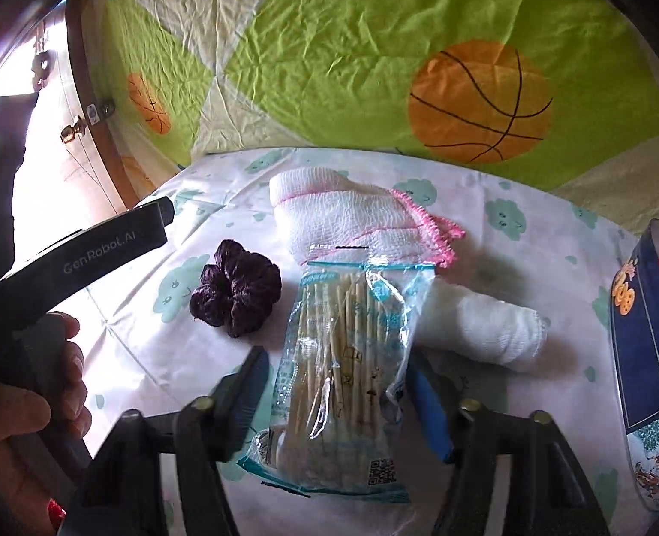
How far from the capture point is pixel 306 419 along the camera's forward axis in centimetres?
8.3

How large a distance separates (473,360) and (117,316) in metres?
0.268

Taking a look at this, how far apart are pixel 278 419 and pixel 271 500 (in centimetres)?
4.8

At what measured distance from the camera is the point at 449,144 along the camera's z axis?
24.1 centimetres

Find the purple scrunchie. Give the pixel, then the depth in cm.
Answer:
[235,295], 14.4 cm

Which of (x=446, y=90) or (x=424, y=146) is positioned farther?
(x=424, y=146)

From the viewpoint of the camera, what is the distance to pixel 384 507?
0.076 metres

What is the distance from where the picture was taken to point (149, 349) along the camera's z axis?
0.479 feet

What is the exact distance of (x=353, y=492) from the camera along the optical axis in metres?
0.068

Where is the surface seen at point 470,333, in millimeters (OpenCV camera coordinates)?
(65, 29, 106)

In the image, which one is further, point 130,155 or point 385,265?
point 130,155

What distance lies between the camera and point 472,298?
0.365ft

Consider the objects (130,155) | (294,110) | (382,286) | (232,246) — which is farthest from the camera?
(130,155)

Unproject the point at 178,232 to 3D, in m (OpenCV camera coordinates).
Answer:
(-0.160, -0.040, 0.245)

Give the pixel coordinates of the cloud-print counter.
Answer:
(524, 254)

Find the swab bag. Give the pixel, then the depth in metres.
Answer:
(344,365), 0.096 metres

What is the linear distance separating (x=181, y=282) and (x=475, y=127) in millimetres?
307

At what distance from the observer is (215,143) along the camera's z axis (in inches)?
15.22

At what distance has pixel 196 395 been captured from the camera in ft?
0.403
